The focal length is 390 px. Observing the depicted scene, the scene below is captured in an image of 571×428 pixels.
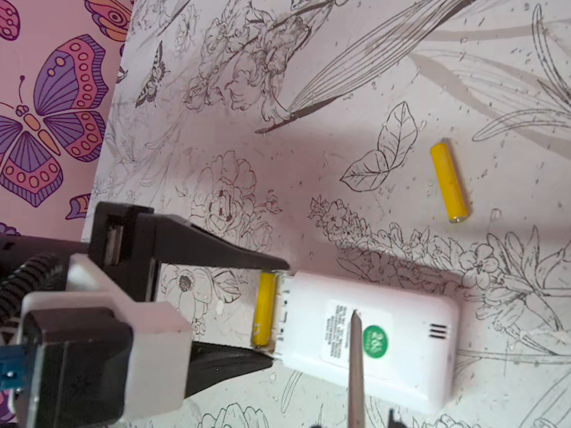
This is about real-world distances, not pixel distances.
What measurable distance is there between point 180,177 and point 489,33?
338mm

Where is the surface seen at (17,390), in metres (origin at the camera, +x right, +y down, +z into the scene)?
(-0.079, 0.050, 0.133)

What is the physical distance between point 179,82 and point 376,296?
0.39m

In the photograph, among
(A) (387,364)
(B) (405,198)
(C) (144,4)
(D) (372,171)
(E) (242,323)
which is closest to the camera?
(A) (387,364)

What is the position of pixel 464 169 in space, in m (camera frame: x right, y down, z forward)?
(0.100, -0.024, 0.205)

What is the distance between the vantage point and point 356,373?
12.3 centimetres

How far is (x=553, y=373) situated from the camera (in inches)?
6.07

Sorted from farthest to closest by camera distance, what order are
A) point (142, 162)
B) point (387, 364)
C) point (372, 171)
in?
point (142, 162) → point (372, 171) → point (387, 364)

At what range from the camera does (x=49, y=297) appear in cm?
14.7

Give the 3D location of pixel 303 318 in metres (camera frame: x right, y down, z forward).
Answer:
(0.012, 0.056, 0.227)

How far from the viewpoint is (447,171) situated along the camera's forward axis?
0.20 meters

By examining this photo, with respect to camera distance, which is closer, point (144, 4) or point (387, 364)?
point (387, 364)

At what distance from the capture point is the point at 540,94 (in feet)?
0.59

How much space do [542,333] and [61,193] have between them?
71.8 cm

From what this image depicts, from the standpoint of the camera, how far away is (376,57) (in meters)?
0.27

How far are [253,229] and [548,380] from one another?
0.24 meters

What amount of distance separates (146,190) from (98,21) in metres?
0.35

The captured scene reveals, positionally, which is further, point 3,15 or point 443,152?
point 3,15

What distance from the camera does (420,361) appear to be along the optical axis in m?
0.18

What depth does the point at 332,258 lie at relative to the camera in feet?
0.88

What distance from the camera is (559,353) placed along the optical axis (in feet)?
0.51

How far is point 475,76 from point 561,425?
0.17 metres

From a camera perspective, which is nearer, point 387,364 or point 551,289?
point 551,289
